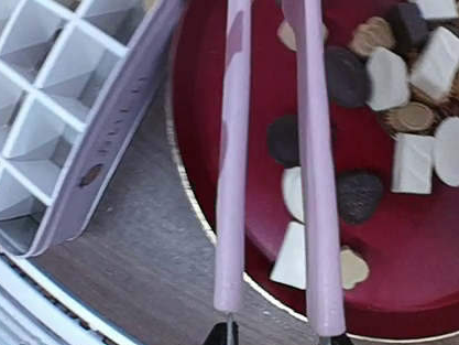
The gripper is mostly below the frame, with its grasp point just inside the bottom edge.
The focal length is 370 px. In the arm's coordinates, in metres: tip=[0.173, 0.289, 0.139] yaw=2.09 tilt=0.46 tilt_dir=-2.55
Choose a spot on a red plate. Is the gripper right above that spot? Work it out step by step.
Red plate: pixel (456, 256)
Where the gripper would land: (284, 245)
Offset right in the picture ≈ 0.112 m
Offset up in the picture ≈ -0.019 m
Picture right, in the arm's axes = (cos(yaw), sin(yaw)) = (cos(2.09), sin(2.09)) = (-0.496, 0.868)
Picture up, in the arm's axes = (-sin(yaw), cos(yaw)) = (-0.868, -0.496)
Move = offset right * picture right + offset up * picture up = 0.112 * (-0.496, 0.868) + (-0.019) * (-0.868, -0.496) = (-0.039, 0.107) m
Goal = tip + move = (0.173, 0.289) + (-0.039, 0.107) = (0.134, 0.396) m
Distance to move = sqrt((-0.039)^2 + 0.107^2) = 0.114 m
Lined up (within 0.02 m)? 0.114 >= 0.02, so no
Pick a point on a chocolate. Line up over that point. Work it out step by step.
Chocolate: pixel (360, 187)
Where the gripper would land: (284, 245)
Offset right in the picture ≈ 0.043 m
Offset up in the picture ≈ 0.031 m
Picture right, in the arm's axes = (cos(yaw), sin(yaw)) = (cos(2.09), sin(2.09)) = (-0.496, 0.868)
Picture up, in the arm's axes = (-sin(yaw), cos(yaw)) = (-0.868, -0.496)
Move = offset right * picture right + offset up * picture up = 0.043 * (-0.496, 0.868) + 0.031 * (-0.868, -0.496) = (-0.048, 0.022) m
Goal = tip + move = (0.173, 0.289) + (-0.048, 0.022) = (0.125, 0.311) m
Distance to move = sqrt((-0.048)^2 + 0.022^2) = 0.053 m
Lined up to begin with (within 0.02 m)? 0.053 >= 0.02, so no
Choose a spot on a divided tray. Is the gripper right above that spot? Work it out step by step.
Divided tray: pixel (37, 81)
Where the gripper would land: (284, 245)
Offset right in the picture ≈ -0.131 m
Offset up in the picture ≈ 0.092 m
Picture right, in the arm's axes = (cos(yaw), sin(yaw)) = (cos(2.09), sin(2.09)) = (-0.496, 0.868)
Picture up, in the arm's axes = (-sin(yaw), cos(yaw)) = (-0.868, -0.496)
Move = offset right * picture right + offset up * picture up = -0.131 * (-0.496, 0.868) + 0.092 * (-0.868, -0.496) = (-0.015, -0.159) m
Goal = tip + move = (0.173, 0.289) + (-0.015, -0.159) = (0.158, 0.130) m
Distance to move = sqrt((-0.015)^2 + (-0.159)^2) = 0.160 m
Lined up (within 0.02 m)? 0.160 >= 0.02, so no
